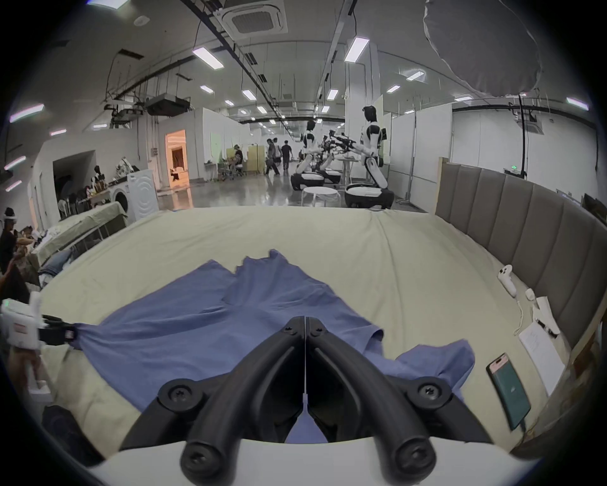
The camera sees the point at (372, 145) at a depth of 2025 mm.
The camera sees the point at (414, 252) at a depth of 528 mm.
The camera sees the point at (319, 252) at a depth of 528 mm.
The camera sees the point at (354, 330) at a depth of 263 mm.
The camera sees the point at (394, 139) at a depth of 3250 mm.
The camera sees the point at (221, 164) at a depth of 6508 mm.
